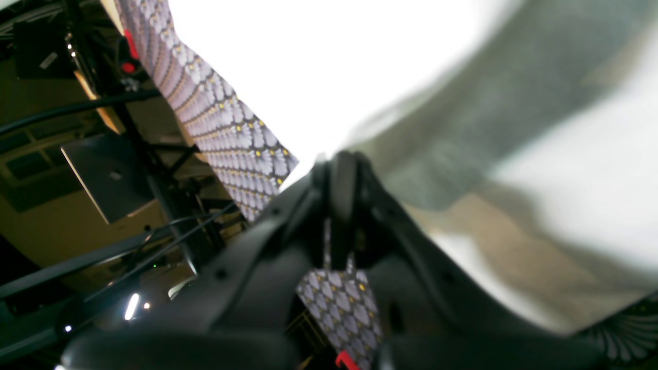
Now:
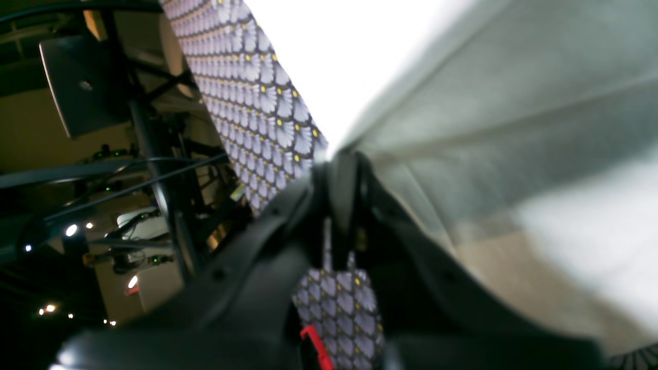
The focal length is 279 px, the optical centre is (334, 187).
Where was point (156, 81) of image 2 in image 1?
[175, 157]
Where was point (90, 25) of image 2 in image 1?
[107, 122]
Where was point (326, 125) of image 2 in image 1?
[288, 140]
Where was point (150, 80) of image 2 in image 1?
[171, 157]
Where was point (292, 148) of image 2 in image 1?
[273, 173]
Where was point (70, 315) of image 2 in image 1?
out of view
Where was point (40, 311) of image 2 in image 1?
out of view
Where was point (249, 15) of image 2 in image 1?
[211, 68]
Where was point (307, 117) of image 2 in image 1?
[275, 139]
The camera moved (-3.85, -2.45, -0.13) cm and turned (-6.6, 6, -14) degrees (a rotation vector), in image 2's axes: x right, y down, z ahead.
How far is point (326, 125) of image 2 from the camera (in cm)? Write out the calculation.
Match in image 1: (288, 140)
Lens distortion: small
With the camera's turn undone = (288, 140) rotated by (6.6, -6, 14) degrees = (273, 91)
Disparity in x = 273 - 326 = -53 px
Pixels from centre = 273 - 334 = -61 px
Depth = (focal length * move right - pixels from centre * move ahead) / disparity = (279 * (-3.85) - (-61) * (-0.13)) / (-53) = (-1074.15 - 7.93) / (-53) = -1082.08 / (-53) = 20.4 cm
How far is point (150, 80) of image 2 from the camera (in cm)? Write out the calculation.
Match in image 1: (171, 157)
Lens distortion: small
With the camera's turn undone = (171, 157) rotated by (6.6, -6, 14) degrees = (142, 74)
Disparity in x = 142 - 150 = -8 px, too small to triangulate
Depth ~ 123.6 cm
